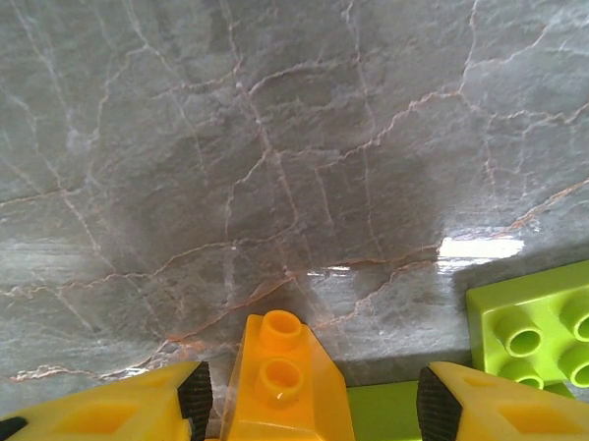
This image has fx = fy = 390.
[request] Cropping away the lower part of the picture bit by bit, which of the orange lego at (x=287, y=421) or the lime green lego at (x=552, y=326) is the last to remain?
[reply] the lime green lego
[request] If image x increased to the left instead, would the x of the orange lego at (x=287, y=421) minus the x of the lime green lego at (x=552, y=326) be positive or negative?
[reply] positive
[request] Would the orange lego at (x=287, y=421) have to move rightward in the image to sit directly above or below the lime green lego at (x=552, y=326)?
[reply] yes
